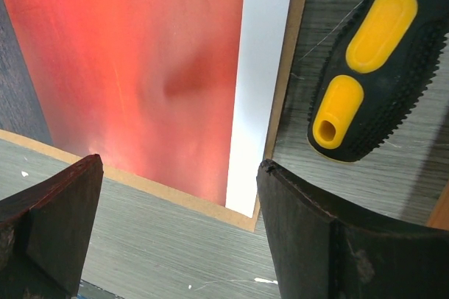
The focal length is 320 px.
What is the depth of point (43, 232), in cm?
9.0
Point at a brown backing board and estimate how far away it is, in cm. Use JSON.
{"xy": [286, 71], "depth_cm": 13.0}
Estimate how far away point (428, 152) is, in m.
0.127
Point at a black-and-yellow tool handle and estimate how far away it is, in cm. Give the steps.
Location: (377, 56)
Endpoints: (348, 22), (437, 64)
Size in pixels = √((437 − 348)² + (64 − 22)²) = 98 px
True size ≈ 2.7 cm
Depth = focal length × true size ÷ size in pixels = 320 × 2.7 ÷ 98 = 8.8 cm
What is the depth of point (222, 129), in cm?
15.9
